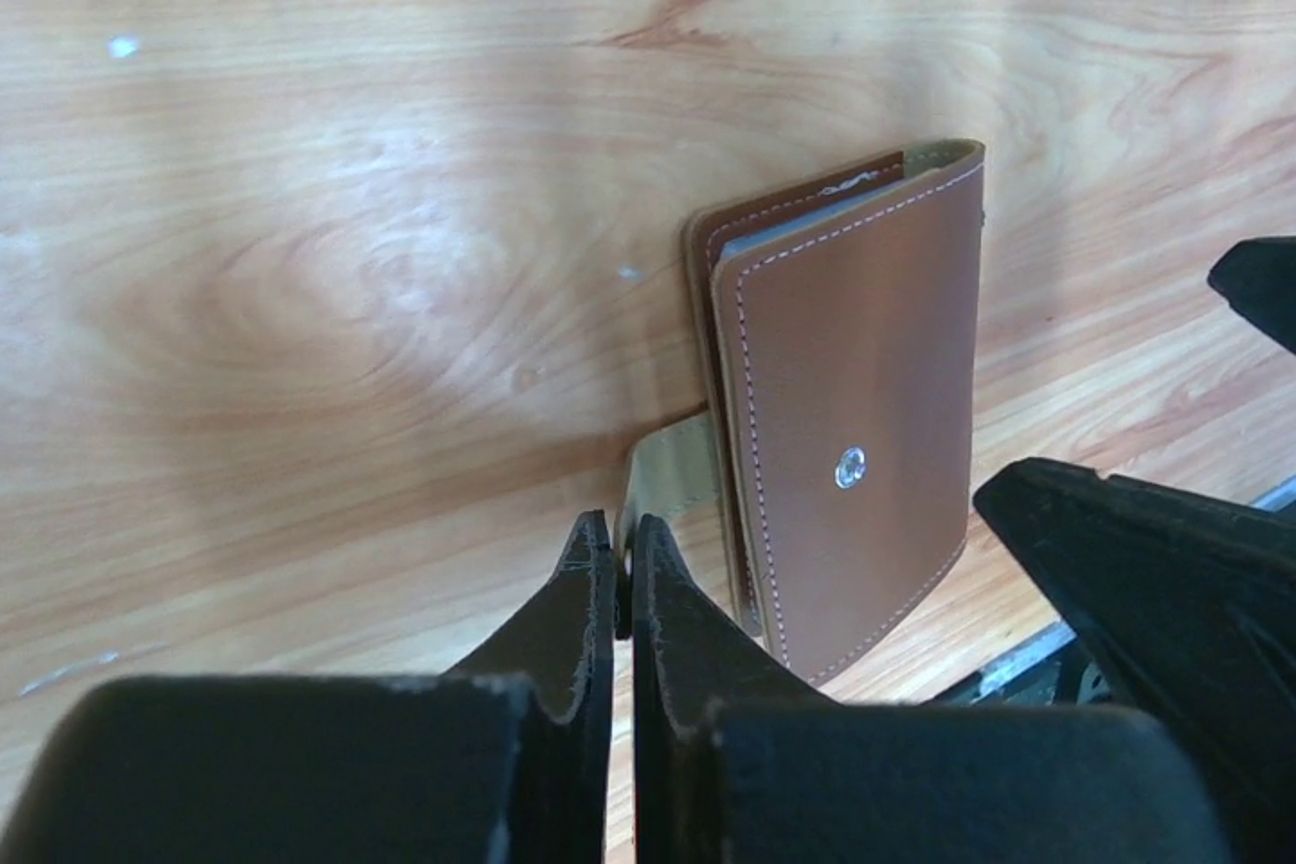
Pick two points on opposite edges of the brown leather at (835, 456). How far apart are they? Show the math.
Actual span: about 11.3 cm
Edge pixels: (835, 171), (835, 674)
Apparent span = 674 - 171 = 503 px
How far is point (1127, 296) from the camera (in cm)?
23.8
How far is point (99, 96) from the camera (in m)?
0.097
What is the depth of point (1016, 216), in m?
0.198
